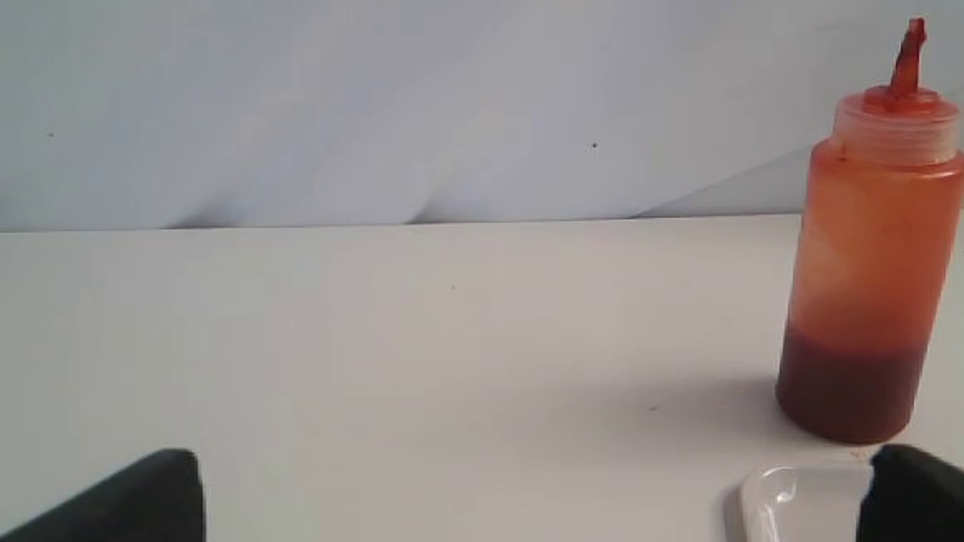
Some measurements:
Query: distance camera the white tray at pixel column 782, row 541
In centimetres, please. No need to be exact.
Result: Approx. 38 cm.
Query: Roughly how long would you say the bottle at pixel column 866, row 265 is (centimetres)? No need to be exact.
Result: Approx. 21 cm.
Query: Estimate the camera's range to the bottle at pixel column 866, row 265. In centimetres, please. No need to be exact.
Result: Approx. 40 cm.
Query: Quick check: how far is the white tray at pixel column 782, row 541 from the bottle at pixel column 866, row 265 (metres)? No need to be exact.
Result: Approx. 0.14 m.
